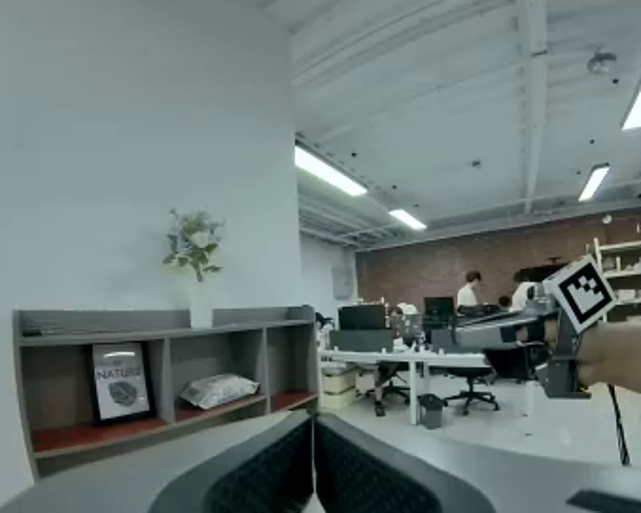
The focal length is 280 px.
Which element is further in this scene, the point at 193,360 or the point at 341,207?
the point at 341,207

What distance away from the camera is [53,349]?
1.559ft

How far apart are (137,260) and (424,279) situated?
5180mm

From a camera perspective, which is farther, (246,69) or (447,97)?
(447,97)

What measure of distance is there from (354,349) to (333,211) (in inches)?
87.52

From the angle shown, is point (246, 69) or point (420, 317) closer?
point (246, 69)

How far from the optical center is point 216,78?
0.999m

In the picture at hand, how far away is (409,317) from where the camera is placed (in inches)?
122.62

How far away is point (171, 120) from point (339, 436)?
39.94 inches

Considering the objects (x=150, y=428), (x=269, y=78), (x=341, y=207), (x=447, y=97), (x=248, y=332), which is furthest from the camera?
(x=341, y=207)

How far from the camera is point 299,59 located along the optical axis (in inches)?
71.78

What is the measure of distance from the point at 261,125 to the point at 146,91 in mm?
514

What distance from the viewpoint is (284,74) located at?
4.558 ft

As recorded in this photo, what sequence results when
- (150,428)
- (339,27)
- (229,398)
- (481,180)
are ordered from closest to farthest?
(150,428)
(229,398)
(339,27)
(481,180)

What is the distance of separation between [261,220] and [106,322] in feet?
2.147

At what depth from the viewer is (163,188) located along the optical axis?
77.4 centimetres

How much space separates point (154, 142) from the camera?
0.765 meters

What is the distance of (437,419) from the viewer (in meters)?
2.515

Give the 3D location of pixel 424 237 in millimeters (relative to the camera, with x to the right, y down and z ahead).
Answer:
(1941, -365, 5197)

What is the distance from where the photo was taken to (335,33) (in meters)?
1.614

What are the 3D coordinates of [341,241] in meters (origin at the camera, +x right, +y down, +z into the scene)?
(0.368, -0.271, 5.058)

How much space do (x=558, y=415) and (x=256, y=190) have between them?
3.503 metres

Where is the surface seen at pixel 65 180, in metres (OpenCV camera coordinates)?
(-0.619, -0.195, 0.549)
